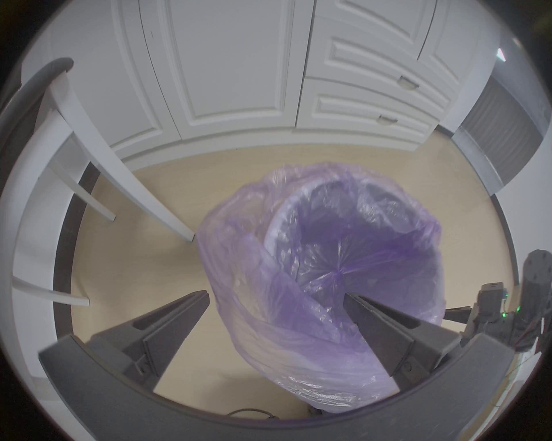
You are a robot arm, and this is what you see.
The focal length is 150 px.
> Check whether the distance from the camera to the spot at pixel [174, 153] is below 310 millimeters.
Nope
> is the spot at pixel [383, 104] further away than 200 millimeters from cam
Yep
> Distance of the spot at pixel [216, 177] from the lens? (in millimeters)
468 millimeters
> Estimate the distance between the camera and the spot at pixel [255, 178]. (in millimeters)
473 millimeters
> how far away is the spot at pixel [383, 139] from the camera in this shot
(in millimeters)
563 millimeters
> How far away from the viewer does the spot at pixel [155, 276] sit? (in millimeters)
315 millimeters
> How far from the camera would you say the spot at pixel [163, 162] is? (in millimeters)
493 millimeters
